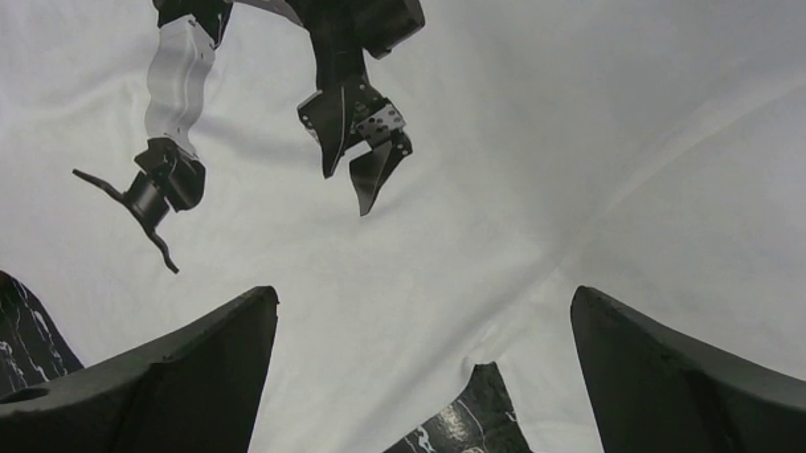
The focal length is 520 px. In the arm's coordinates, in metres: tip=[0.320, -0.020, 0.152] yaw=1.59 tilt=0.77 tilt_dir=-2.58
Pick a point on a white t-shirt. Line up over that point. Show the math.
White t-shirt: pixel (618, 88)
Going straight down, the gripper lands at: (547, 213)
Gap right in the picture ≈ 0.032 m
Gap up in the picture ≈ 0.062 m
Picture right, in the arm's axes = (cos(yaw), sin(yaw)) = (cos(1.59), sin(1.59)) = (-0.019, 1.000)
Picture up, in the arm's axes = (-sin(yaw), cos(yaw)) = (-1.000, -0.019)
Move = gap right × picture right + gap up × picture up = 0.032 × (-0.019, 1.000) + 0.062 × (-1.000, -0.019) = (-0.063, 0.031) m
Target = tip + move = (0.320, -0.020) + (-0.063, 0.031) = (0.257, 0.011) m
Distance to move = √((-0.063)² + 0.031²) = 0.070 m
Already lined up (within 0.02 m)? 0.070 ≥ 0.02, so no
